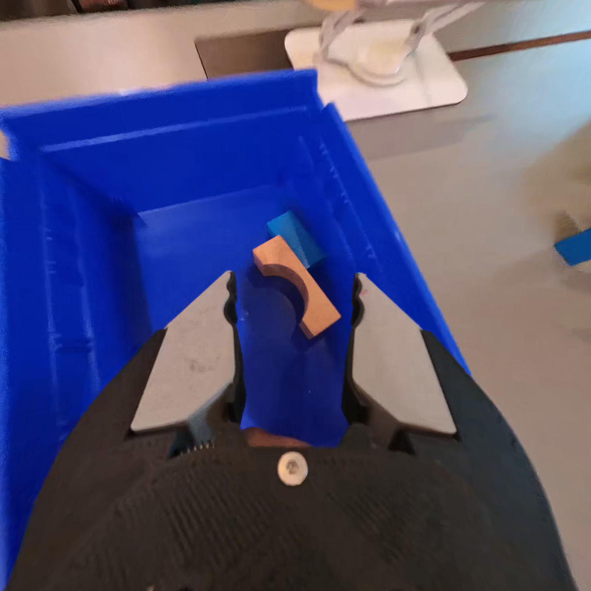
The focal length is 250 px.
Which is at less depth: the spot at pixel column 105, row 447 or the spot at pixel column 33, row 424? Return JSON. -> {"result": "spot at pixel column 105, row 447"}
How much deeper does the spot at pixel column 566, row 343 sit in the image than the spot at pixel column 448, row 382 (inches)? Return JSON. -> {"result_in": 7}
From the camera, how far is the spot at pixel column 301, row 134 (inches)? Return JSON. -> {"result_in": 9}
